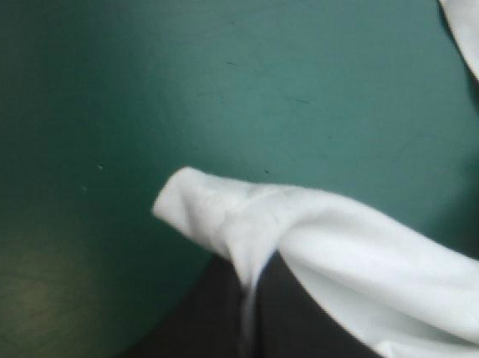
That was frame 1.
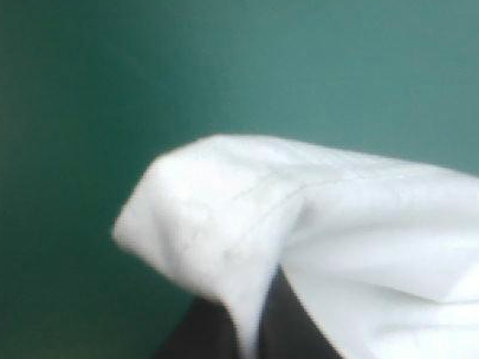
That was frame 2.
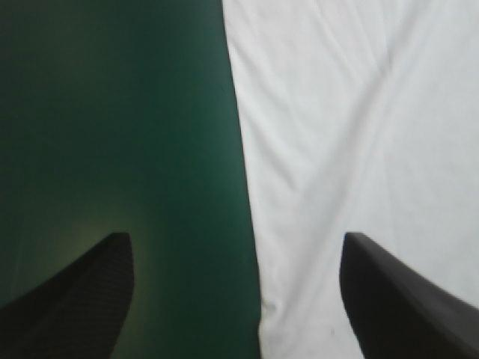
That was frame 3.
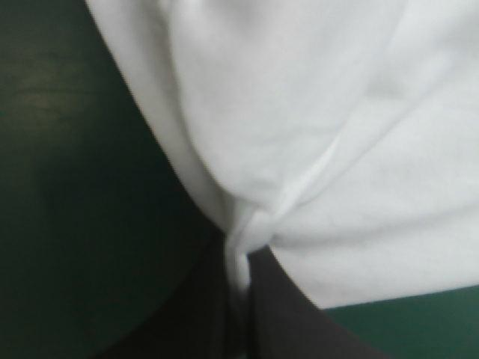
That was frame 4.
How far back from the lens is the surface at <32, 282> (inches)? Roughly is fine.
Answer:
around 5 in
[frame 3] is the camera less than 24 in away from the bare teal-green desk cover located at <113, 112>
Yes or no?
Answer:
yes
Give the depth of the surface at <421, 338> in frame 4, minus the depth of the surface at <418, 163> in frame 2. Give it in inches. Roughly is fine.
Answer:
-5 in
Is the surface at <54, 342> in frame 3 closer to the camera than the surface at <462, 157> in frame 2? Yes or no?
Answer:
yes
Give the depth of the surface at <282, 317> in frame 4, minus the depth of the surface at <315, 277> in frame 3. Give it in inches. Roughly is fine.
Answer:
-9 in
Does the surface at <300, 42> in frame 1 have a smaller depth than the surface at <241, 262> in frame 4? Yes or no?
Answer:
no
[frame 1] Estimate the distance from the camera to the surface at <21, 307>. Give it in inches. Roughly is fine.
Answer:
around 9 in
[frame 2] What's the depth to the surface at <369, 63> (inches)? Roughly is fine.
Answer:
around 11 in
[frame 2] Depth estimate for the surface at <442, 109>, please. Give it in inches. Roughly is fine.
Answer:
around 11 in
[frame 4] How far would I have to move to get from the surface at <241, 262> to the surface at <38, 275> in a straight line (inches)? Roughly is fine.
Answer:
around 3 in
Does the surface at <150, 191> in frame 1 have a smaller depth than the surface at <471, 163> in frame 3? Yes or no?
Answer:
yes
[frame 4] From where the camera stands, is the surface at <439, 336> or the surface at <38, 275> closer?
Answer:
the surface at <38, 275>
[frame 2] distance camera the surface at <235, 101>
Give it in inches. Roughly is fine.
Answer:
around 11 in
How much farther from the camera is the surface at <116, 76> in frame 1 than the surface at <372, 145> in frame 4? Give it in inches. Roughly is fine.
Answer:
4 in
